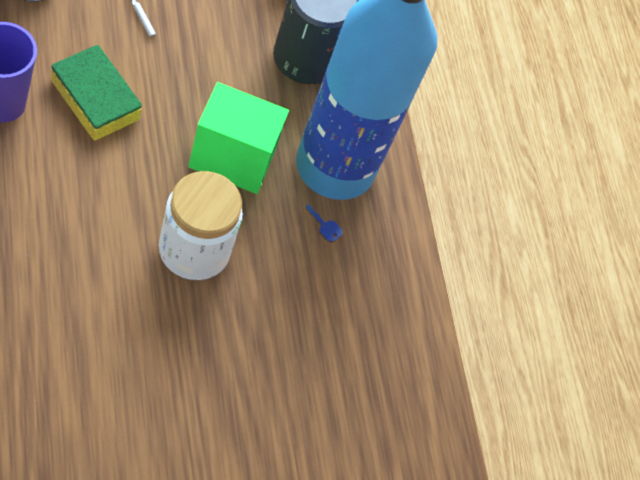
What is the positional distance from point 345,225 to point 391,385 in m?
0.180

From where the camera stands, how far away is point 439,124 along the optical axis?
2.354 m

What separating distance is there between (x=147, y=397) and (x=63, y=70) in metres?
0.357

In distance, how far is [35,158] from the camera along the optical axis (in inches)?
51.30

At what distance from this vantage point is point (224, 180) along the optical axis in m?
1.219

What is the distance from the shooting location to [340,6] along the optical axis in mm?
1334

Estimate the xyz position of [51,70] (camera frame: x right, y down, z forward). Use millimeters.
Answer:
(-278, -176, 1333)

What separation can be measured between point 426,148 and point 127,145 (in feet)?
3.501

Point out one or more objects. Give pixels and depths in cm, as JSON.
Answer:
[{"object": "can", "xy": [309, 37], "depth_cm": 134.0}, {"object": "key", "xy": [326, 227], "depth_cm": 133.2}]

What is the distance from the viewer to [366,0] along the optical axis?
3.799ft

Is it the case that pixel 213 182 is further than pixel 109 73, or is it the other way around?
pixel 109 73

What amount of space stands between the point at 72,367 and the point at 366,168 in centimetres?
35.3

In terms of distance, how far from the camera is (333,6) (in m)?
1.332

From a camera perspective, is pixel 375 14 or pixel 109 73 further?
pixel 109 73

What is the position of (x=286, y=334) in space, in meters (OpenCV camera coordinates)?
(-0.033, 0.093, 1.269)

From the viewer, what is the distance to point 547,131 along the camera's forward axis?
7.866 ft

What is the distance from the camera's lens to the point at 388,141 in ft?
4.186

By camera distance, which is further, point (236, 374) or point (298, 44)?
point (298, 44)
